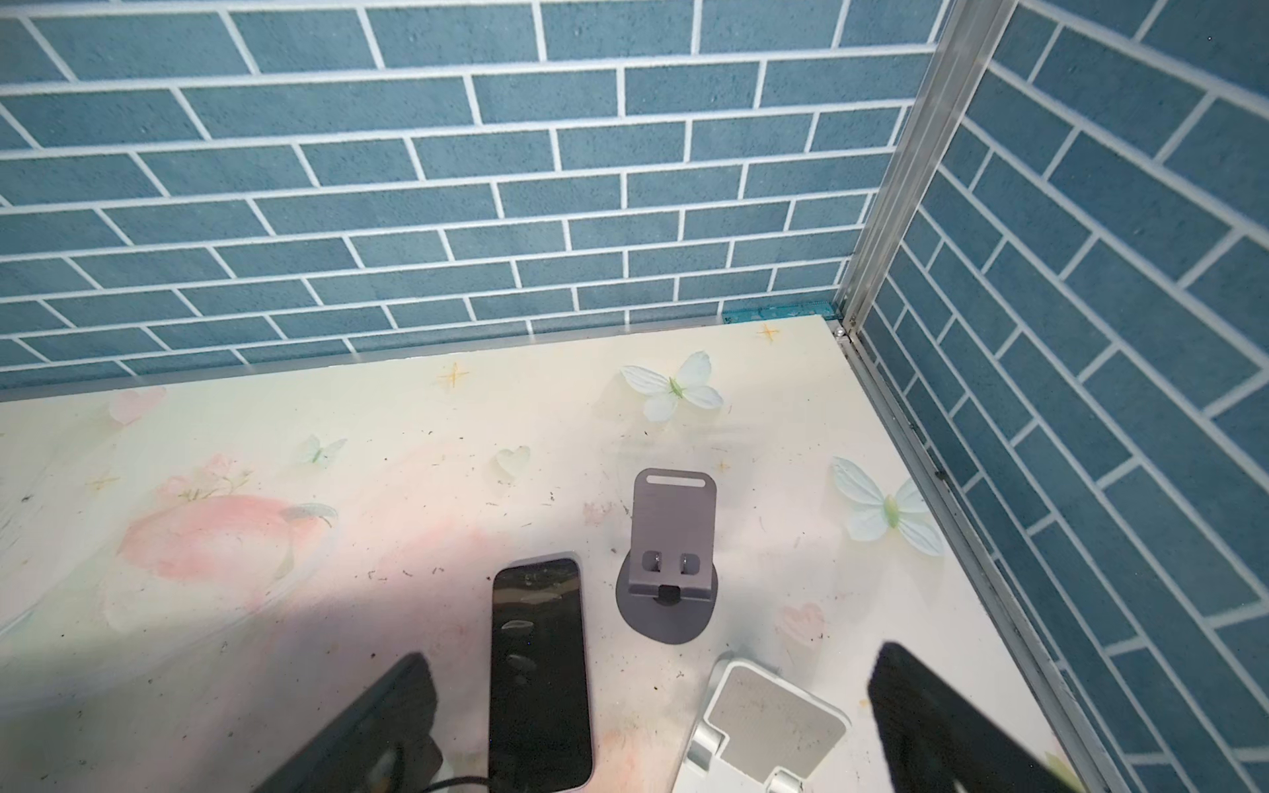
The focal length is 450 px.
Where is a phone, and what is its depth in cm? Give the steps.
Position in the image: (539, 698)
Opposite edges: (490, 675), (586, 675)
Span in the image = 586 - 490 = 96 px
True span ≈ 7.1 cm
Distance = focal length · true span / span in the image = 450 · 7.1 / 96 = 33.3 cm
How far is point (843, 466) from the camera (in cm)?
45.0
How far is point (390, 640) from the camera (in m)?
0.35
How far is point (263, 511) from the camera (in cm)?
41.5
